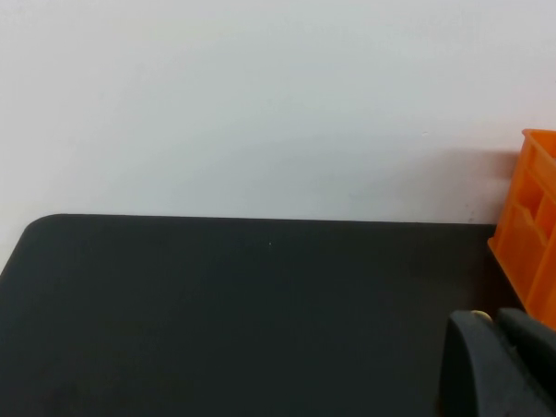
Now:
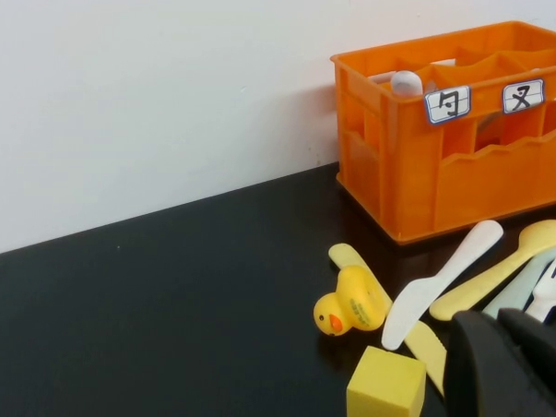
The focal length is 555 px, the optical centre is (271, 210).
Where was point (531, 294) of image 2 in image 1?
out of view
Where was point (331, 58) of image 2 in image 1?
[523, 131]
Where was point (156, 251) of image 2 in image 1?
[301, 260]
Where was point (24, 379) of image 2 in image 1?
[175, 340]
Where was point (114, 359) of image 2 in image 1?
[252, 349]
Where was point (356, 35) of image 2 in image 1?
[552, 112]
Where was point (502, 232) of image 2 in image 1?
out of view
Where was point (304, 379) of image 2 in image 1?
out of view
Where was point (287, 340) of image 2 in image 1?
[410, 389]
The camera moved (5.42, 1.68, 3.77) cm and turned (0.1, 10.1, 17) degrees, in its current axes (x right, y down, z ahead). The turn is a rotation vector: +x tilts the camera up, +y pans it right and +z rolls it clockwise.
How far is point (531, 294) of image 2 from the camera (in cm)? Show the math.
Match in image 1: out of view, so can't triangulate
Depth ≈ 41.7 cm
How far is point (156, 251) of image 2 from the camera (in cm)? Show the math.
Match in image 1: (301, 260)
Lens distortion: small
Without the rotation = (301, 260) rotated by (-0.1, -10.1, -17) degrees = (218, 265)
Parallax in x = 218 − 156 = 62 px
Pixels from centre = 218 − 271 = -53 px
Depth = (focal length × move right − pixels from centre × move ahead) ÷ parallax = (555 × 5.42 − (-53) × 3.77) ÷ 62 = (3008.1 − (-199.81)) ÷ 62 = 3207.91 ÷ 62 = 51.7 cm
